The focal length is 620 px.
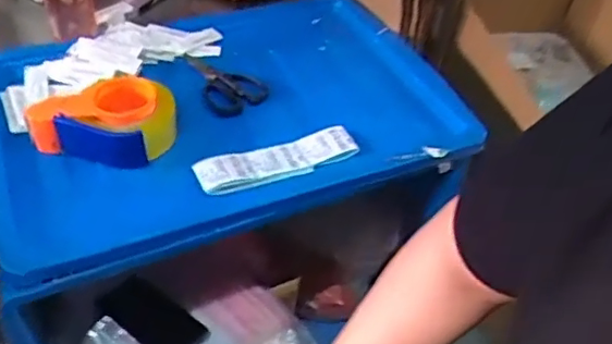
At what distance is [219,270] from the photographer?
104.5cm

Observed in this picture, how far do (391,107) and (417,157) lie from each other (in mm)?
243

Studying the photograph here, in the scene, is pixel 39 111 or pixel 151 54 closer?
pixel 39 111

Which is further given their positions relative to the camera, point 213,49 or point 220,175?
point 213,49

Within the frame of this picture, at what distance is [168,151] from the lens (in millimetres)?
820

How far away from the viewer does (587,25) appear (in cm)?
144.0

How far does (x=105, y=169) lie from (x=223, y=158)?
0.147 m

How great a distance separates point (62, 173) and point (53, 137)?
4.8 centimetres

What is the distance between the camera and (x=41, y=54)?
0.937m

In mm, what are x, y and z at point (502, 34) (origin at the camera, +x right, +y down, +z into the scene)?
(474, -332, 1506)

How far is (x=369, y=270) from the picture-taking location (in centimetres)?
112.1

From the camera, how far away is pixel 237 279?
41.96 inches

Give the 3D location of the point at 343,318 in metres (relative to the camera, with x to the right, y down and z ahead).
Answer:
(0.067, 0.260, 1.111)

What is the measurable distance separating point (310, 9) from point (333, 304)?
0.523 m

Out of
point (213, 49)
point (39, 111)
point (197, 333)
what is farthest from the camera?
point (213, 49)

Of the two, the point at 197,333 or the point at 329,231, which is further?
the point at 329,231

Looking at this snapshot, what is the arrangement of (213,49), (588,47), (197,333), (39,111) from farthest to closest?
(588,47) → (213,49) → (197,333) → (39,111)

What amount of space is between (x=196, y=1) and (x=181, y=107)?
39.4cm

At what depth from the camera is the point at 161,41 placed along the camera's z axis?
1000 millimetres

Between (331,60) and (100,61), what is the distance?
37.3cm

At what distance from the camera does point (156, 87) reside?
2.731ft

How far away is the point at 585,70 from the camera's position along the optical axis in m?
1.511

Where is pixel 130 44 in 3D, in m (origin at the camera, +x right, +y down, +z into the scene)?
(-0.270, -0.197, 0.955)
